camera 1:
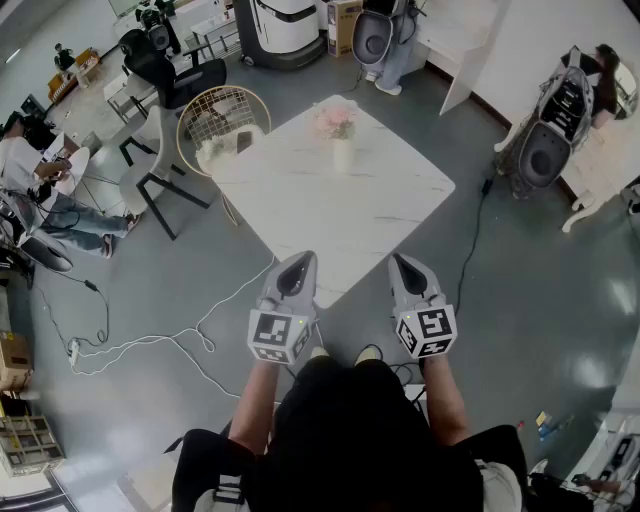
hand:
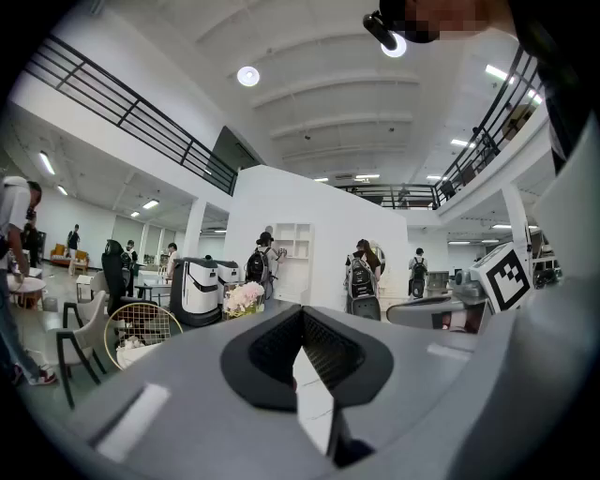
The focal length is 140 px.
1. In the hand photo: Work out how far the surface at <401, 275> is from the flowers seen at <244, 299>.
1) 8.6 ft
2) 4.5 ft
1)
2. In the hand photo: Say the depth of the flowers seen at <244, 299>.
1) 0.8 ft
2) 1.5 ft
2)
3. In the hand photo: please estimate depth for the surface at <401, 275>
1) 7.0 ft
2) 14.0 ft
1)
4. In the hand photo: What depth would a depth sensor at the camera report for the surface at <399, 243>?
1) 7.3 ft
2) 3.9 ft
1)
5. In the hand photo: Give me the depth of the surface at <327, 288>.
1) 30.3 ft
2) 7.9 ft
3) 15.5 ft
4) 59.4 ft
2)
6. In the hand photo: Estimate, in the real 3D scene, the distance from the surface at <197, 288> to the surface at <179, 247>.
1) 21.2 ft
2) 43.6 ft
1)
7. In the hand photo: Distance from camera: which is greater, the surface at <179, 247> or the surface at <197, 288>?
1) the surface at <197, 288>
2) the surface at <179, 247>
2)
